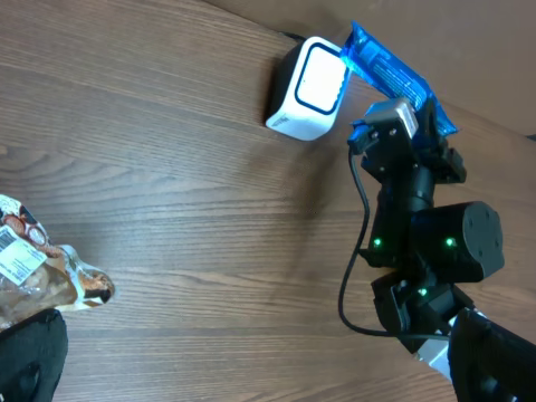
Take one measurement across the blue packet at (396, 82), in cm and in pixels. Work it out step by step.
Physical size ≈ 18.5 cm
Edge pixels: (347, 40), (454, 131)
Apparent size = √((454 − 347)² + (131 − 40)²) = 140 px
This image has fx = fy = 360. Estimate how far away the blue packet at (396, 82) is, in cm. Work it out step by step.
Distance from the camera = focal length × physical size / apparent size = 360 × 18.5 / 140 = 47.6 cm
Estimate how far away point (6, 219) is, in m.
0.339
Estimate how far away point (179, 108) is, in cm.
48.2
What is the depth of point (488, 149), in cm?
82.6
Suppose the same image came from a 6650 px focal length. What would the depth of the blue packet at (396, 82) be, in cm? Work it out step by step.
Distance from the camera = focal length × physical size / apparent size = 6650 × 18.5 / 140 = 878.8 cm
